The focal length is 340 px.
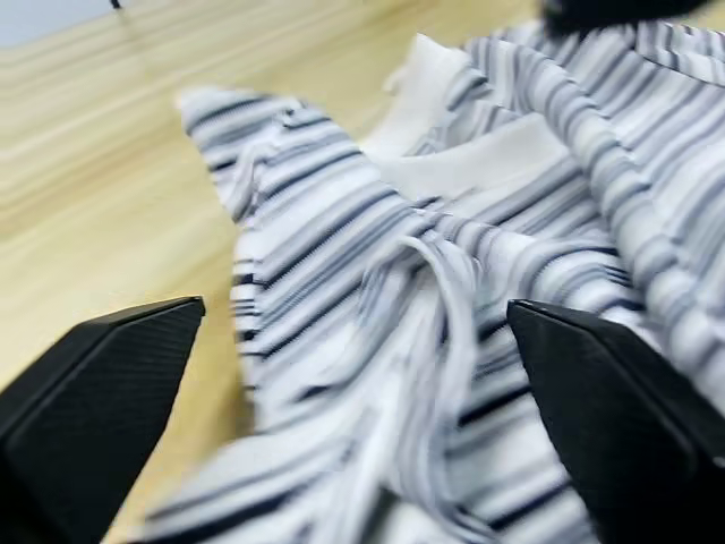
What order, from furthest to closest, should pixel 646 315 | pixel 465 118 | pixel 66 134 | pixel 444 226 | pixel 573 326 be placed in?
pixel 66 134 > pixel 465 118 > pixel 444 226 > pixel 646 315 > pixel 573 326

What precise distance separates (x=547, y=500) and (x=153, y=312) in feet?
0.31

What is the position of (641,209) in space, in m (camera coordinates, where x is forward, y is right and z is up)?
(0.121, 0.097, 0.029)

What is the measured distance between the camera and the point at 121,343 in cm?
6.5

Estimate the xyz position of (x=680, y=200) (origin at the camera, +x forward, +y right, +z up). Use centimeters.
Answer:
(13.0, 11.9, 3.5)

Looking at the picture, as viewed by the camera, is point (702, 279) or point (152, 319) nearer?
point (152, 319)

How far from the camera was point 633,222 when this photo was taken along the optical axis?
118 millimetres

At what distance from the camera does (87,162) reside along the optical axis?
209mm

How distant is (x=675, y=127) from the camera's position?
0.16m

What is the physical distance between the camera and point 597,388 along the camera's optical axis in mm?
61

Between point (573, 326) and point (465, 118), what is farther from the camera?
point (465, 118)

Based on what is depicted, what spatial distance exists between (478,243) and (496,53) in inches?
5.90

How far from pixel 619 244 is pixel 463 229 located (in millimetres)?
51

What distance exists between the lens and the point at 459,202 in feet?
0.47

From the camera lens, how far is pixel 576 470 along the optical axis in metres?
0.07

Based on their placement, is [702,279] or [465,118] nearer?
[702,279]

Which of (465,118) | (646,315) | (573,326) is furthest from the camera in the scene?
(465,118)

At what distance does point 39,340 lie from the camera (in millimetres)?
121

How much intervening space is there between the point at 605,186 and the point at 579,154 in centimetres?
2.3

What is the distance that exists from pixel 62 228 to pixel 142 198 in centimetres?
3.8

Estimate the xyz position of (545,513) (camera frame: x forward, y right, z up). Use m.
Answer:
(0.072, 0.038, -0.047)

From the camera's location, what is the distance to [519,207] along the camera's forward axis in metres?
0.14
